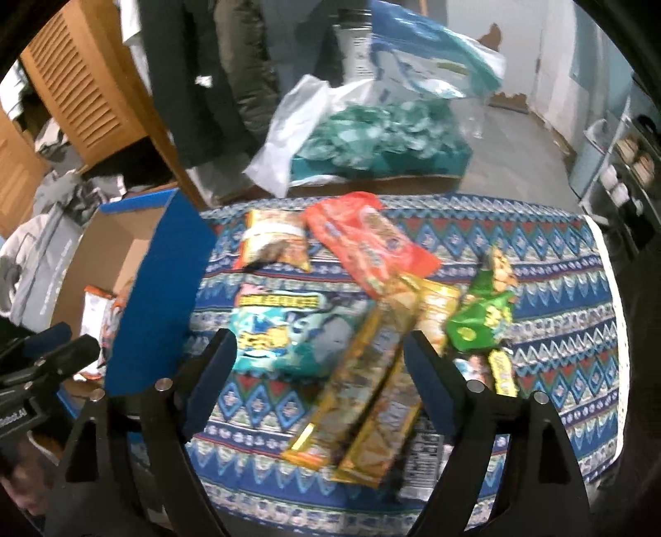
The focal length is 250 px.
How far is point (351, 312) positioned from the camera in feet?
0.872

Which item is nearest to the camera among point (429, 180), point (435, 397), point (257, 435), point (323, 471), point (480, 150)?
point (435, 397)

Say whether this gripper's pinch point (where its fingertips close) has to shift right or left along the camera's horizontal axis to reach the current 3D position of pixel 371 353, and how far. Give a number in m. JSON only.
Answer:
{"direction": "right", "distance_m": 0.045}

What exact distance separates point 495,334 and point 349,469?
0.612 ft

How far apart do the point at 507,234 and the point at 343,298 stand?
240 mm

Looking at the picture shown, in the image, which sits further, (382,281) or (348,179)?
(348,179)

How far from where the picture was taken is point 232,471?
7.49 inches

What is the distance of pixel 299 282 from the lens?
0.990 feet

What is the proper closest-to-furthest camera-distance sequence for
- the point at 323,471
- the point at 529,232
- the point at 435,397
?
the point at 435,397
the point at 323,471
the point at 529,232

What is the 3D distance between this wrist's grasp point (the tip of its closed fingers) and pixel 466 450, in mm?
93

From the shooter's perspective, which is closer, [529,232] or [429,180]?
[529,232]

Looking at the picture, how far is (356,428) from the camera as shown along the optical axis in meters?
0.199

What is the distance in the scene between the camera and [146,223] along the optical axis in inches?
13.36

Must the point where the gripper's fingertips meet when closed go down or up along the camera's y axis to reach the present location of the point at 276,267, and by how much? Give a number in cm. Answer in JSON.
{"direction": "up", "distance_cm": 3.6}

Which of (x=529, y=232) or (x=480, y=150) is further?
(x=480, y=150)

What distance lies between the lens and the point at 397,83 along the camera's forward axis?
36.5cm

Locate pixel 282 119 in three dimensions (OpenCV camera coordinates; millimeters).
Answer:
(-70, -276, 415)

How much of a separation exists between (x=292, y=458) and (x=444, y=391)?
18.2 cm

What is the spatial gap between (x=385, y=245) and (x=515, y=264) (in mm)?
184

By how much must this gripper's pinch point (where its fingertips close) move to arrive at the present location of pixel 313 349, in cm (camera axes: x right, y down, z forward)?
(-0.7, 4.5, 11.5)

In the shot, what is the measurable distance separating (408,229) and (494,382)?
8.10 inches

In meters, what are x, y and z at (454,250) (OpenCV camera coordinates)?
(0.166, -0.021, 0.286)

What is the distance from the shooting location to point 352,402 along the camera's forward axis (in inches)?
7.96

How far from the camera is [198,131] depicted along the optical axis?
1.531 ft

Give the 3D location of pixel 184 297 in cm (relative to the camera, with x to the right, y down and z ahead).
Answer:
(-17.2, 3.8, 29.1)

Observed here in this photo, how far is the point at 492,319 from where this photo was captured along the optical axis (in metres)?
0.200

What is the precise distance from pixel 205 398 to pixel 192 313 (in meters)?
0.267
